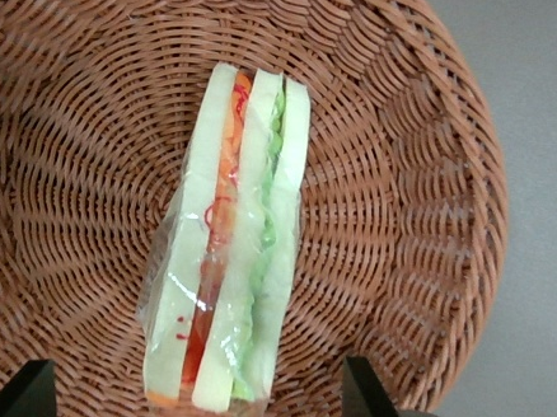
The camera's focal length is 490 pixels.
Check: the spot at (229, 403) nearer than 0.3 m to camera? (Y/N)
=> Y
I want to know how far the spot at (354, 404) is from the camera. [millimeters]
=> 136 mm
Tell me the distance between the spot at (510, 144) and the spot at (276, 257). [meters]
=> 0.16 m
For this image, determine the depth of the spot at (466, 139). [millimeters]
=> 214 mm
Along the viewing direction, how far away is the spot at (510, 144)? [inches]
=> 11 in
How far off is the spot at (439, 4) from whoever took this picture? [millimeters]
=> 262 mm
